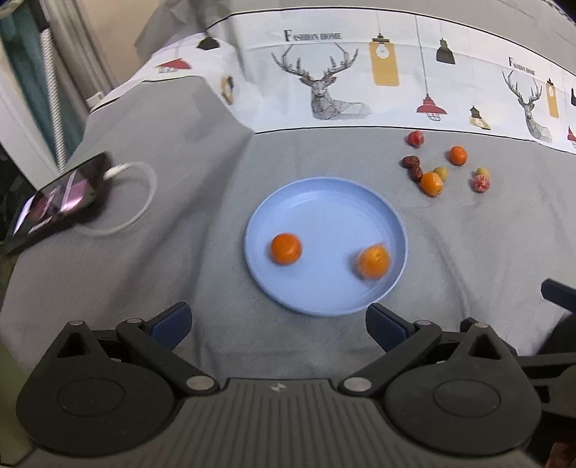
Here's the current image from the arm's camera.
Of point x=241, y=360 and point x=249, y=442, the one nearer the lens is point x=249, y=442.
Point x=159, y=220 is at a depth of 227mm.
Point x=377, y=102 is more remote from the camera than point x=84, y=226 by 313mm.
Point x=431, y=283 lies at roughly 295mm from the camera.
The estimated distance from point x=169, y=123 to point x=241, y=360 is 294mm.
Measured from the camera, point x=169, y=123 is 294mm away.
